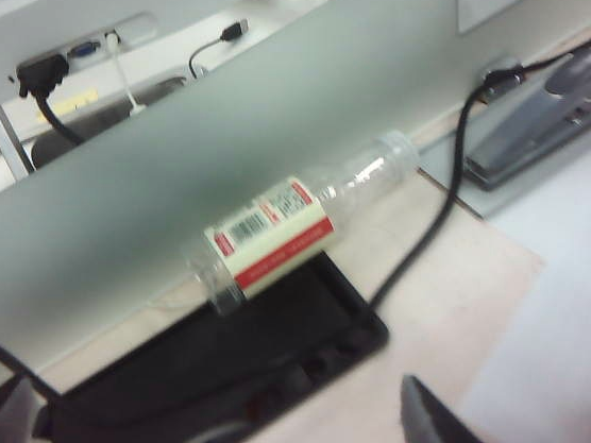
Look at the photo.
Distance the end effector must still advance to draw even with the black tray at (262, 348)? Measure in cm. Digits only. Answer: 18.4
For the black tray at (262, 348), what's the left/right correction for the gripper? Measure in cm. Answer: 0.9 right
